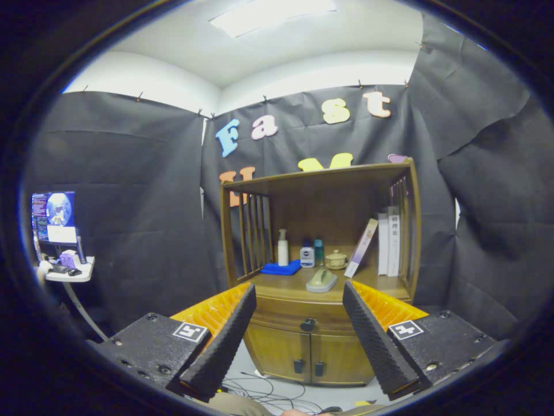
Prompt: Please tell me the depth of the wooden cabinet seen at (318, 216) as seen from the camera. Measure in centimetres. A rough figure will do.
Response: 79 centimetres.

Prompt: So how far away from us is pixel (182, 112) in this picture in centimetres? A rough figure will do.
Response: 132 centimetres.

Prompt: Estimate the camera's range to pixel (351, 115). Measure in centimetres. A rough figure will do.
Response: 108 centimetres.

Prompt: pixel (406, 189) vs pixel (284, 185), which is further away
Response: Pixel (284, 185).

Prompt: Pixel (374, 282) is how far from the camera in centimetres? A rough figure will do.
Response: 47 centimetres.

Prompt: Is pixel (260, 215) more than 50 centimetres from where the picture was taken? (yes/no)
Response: Yes.

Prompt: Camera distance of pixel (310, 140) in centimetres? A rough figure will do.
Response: 119 centimetres.

